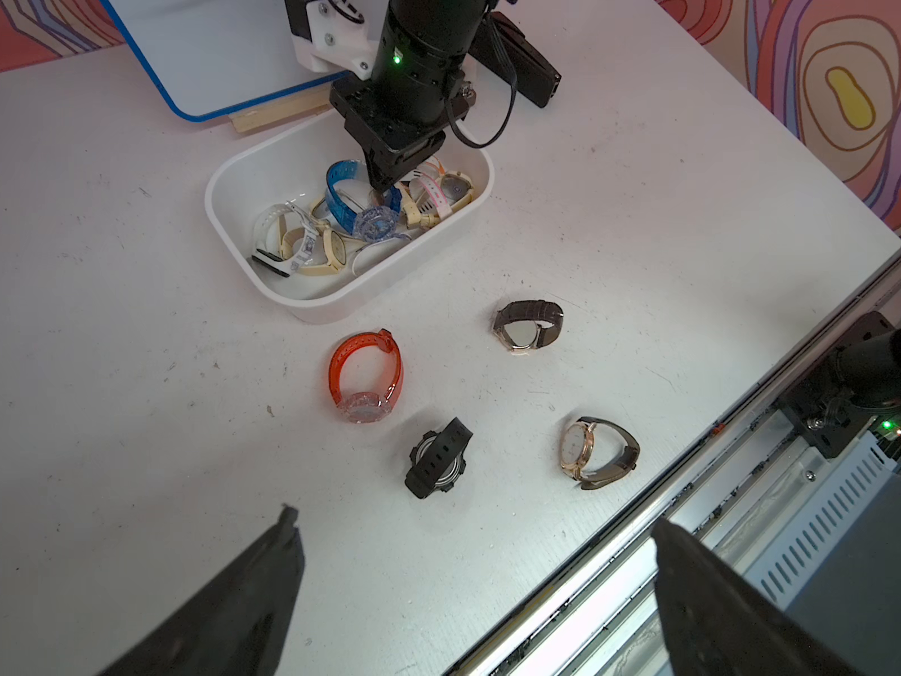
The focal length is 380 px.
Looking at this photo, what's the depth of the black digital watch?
27.7 centimetres
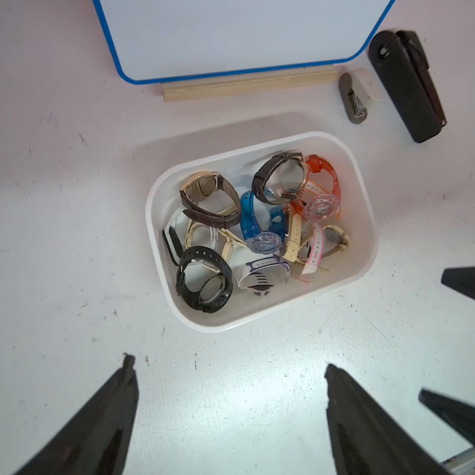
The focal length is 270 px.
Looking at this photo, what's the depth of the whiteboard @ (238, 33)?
26.9 centimetres
